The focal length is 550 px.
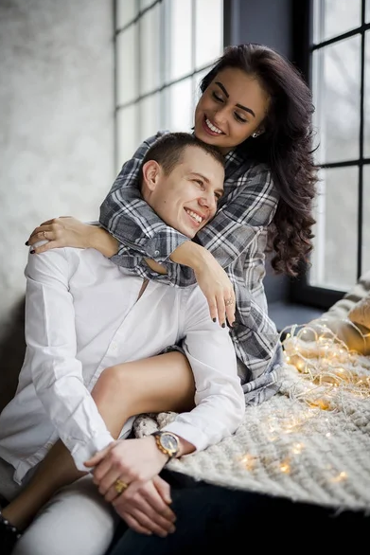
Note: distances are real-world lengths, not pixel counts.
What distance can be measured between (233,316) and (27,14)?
332 centimetres

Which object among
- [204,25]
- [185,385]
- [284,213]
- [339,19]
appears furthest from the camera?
[204,25]

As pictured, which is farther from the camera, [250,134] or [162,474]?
[250,134]

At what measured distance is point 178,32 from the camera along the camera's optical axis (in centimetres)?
323

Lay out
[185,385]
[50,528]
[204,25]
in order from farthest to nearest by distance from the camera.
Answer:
[204,25], [185,385], [50,528]

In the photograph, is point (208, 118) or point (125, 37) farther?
point (125, 37)

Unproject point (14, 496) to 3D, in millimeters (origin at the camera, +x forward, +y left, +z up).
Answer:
(1416, 442, -568)

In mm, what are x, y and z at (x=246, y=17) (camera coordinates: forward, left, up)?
(2340, -264, 1117)

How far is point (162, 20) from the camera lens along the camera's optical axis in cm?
343

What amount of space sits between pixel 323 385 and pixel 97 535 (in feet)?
2.77

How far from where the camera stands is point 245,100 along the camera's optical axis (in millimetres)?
1573

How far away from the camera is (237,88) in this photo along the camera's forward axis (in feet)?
5.17

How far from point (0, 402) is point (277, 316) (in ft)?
4.13

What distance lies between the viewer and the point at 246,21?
2340 millimetres

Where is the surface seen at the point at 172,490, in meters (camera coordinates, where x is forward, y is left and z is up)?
(1.10, 0.02, -0.43)

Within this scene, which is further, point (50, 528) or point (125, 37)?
point (125, 37)

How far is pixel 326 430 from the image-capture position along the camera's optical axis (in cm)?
134

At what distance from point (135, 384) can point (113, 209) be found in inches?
19.2

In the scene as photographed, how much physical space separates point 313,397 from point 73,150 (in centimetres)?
299

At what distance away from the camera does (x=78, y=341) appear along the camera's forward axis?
1.46 meters

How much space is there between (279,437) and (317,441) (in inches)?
3.4

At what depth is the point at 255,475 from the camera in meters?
1.12

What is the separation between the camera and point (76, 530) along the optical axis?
105cm
